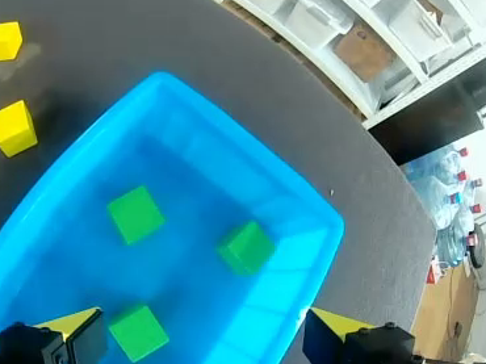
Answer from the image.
Which side of the green cube at (134,212), left or right as the camera sees it, would you poke so that it slides closer to the yellow cube at (15,133)? Right
If this photo were printed across a two-page spread, which page would the green cube at (134,212) be on, left or right? Left
After flipping this image so left swaps with right, is the yellow cube at (15,133) on the left or right? Right
Scrolling through this picture from its upper end, which of the green cube at (134,212) or the yellow cube at (15,133) do you come across first? The yellow cube
